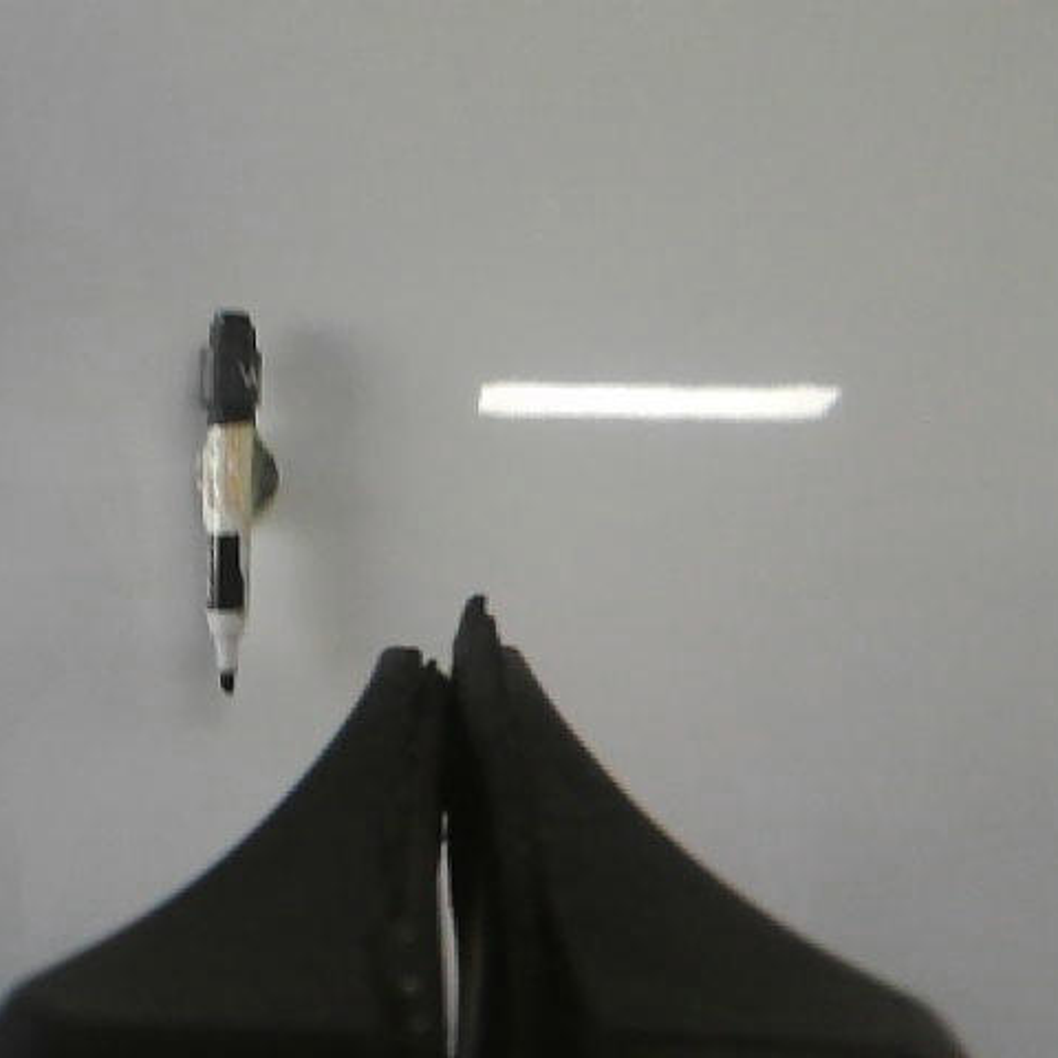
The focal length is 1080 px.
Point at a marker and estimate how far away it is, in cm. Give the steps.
Pixel: (230, 364)
Endpoints: (223, 690), (231, 311)
Apparent size = sqrt((231 - 223)^2 + (690 - 311)^2) = 379 px
True size ≈ 13.3 cm
Depth = focal length * true size / apparent size = 1080 * 13.3 / 379 = 37.9 cm
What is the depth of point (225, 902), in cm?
6.9
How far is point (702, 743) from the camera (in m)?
0.409
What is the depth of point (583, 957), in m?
0.064
